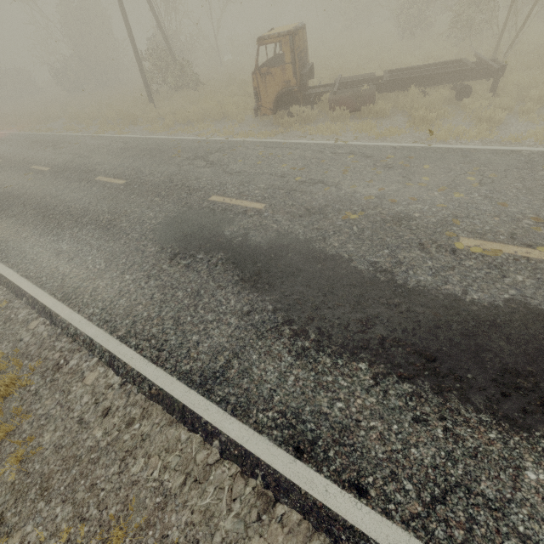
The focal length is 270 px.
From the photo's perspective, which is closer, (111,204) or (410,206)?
(410,206)

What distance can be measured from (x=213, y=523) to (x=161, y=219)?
17.5 feet

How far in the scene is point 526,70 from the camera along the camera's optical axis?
9.32 m

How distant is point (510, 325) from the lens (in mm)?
2992

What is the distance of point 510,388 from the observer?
8.50 ft

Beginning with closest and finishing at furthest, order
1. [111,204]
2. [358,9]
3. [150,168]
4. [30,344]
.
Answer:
[30,344], [111,204], [150,168], [358,9]

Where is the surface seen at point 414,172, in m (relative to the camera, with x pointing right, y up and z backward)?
(2.95, 2.07, -5.64)

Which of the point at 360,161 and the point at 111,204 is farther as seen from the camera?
the point at 111,204

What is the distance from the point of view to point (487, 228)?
4.07 m

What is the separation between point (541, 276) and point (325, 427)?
10.5 ft

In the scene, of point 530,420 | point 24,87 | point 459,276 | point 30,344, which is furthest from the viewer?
point 24,87

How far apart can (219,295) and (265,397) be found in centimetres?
171

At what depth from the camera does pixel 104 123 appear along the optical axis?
1542 cm

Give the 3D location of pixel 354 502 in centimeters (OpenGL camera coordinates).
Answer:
(70, -194, -228)

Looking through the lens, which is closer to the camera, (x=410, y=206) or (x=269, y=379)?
(x=269, y=379)

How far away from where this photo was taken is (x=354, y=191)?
17.9 feet

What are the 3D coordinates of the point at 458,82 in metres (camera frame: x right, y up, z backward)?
(5.99, 6.09, -8.73)

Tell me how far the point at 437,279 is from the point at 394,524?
2673mm

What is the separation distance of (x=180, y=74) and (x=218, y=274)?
17.8 m

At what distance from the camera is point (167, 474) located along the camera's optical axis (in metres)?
2.80

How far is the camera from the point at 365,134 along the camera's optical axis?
26.5 ft

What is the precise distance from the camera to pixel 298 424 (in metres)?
2.76

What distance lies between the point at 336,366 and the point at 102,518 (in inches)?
108
